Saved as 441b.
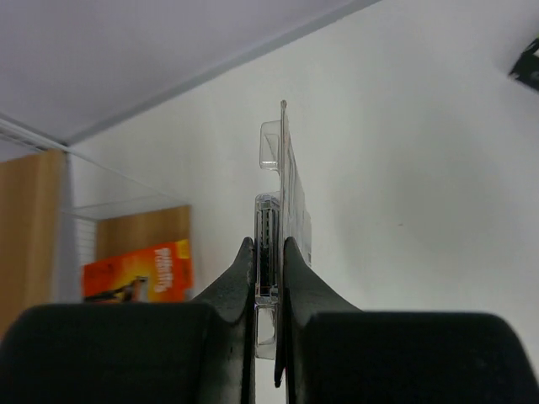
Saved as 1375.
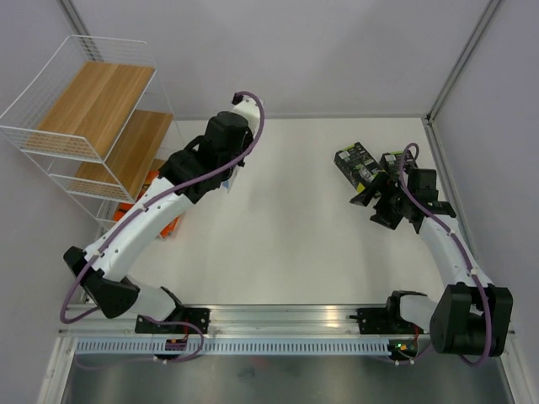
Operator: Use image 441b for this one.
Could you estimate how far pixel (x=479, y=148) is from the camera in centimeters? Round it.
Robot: around 44 cm
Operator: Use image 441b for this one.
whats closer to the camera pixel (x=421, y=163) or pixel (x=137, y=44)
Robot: pixel (x=421, y=163)
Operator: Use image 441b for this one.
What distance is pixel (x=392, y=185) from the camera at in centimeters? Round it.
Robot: around 46 cm
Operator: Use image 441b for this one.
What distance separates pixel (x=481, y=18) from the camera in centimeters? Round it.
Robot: around 48 cm
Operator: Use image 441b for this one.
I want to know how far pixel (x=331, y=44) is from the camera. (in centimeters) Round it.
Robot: around 54 cm
